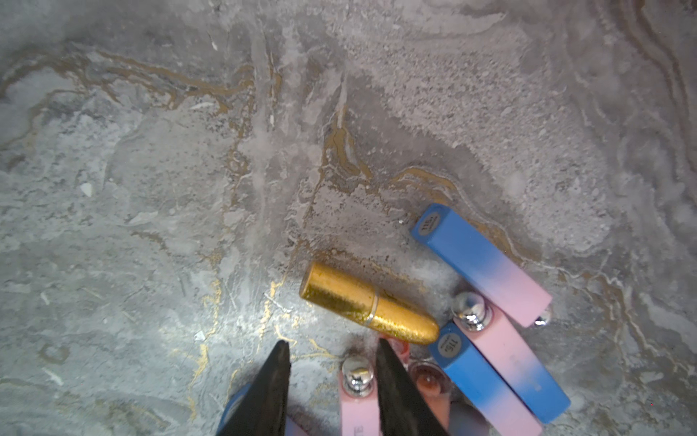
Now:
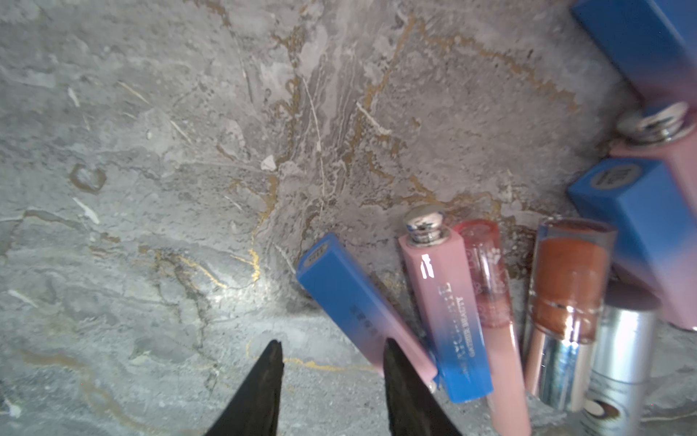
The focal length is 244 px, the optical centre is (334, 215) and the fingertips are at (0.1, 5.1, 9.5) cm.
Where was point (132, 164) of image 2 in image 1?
[91, 342]
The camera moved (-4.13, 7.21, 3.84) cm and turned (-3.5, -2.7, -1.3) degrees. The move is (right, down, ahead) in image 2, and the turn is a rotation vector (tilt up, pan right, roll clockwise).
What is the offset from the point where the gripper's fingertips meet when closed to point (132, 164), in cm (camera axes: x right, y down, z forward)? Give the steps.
In image 1: (91, 342)
Lens distortion: small, but non-square pixels can throw off triangulation
Depth by eye: about 10.1 cm
Right of the camera = (x - centre x) * depth / focal length = (132 - 334) * 10.1 / 244 = -8.4 cm
Down from the camera = (y - centre y) * depth / focal length = (164 - 215) * 10.1 / 244 = -2.1 cm
Offset = (right, down, depth) - fingertips = (-8.4, -2.1, 10.1) - (0.1, 5.1, 9.5) = (-8.5, -7.2, 0.6) cm
Is that point where the fingertips would close? no
